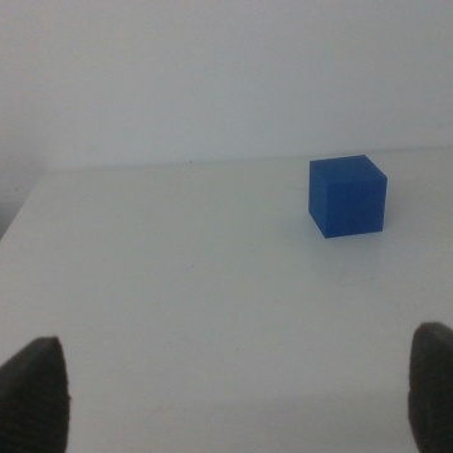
the blue cube width (real) (inches): 2.6
the blue cube depth value (inches): 18.3
